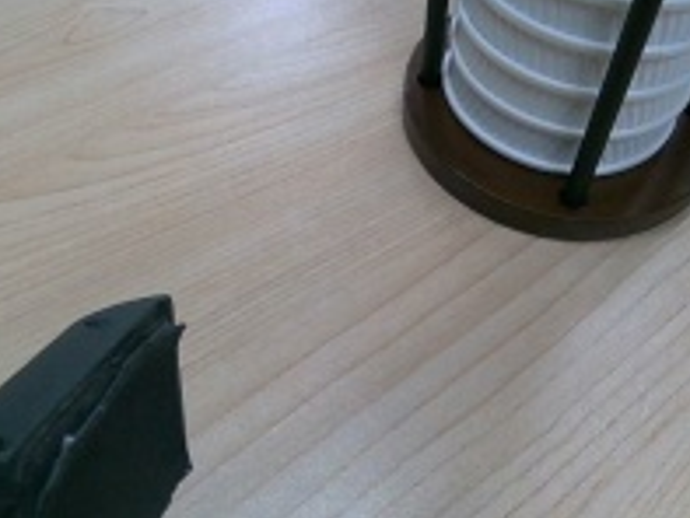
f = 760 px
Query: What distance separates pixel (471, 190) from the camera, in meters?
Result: 0.233 meters
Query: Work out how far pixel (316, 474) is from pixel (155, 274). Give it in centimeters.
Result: 7.5 centimeters
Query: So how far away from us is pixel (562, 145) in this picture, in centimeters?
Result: 22.2 centimeters
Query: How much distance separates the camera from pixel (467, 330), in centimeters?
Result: 21.1 centimeters
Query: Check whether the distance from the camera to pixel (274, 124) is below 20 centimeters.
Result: No
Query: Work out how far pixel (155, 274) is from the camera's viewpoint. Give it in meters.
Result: 0.219 meters
